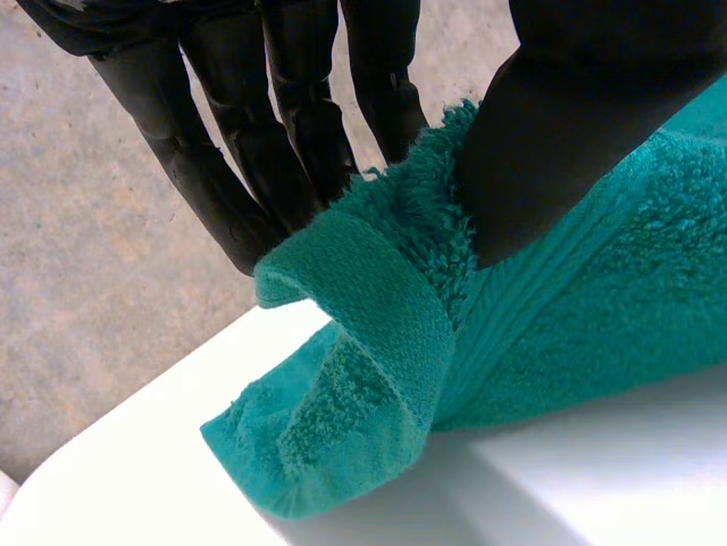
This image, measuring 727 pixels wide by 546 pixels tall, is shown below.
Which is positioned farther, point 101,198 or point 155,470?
point 101,198

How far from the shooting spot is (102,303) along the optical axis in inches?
20.83

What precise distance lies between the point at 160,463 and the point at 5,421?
28.3 cm

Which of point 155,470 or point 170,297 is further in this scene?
point 170,297

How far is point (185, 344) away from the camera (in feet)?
1.889

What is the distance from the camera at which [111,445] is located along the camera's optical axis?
1.490 feet

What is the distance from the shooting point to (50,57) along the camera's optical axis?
0.465 m

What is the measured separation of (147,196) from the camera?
52.8cm

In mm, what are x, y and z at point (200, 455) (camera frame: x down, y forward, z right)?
(140, 349, -129)

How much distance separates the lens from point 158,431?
0.424 m

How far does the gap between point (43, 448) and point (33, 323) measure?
0.154 metres

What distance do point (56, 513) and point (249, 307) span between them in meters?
0.293

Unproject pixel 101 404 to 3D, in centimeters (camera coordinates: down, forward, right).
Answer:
(15.7, 54.6, -32.4)

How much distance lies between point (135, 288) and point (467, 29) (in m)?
0.598

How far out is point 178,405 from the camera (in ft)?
1.484

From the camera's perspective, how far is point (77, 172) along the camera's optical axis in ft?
1.623

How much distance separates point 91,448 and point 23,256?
22.4 cm

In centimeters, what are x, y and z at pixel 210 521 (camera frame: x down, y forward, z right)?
(15.1, 27.2, -9.5)

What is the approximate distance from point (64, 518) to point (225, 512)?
7.98 inches

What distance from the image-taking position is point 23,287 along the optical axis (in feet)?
1.620

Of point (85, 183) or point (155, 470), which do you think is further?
point (85, 183)
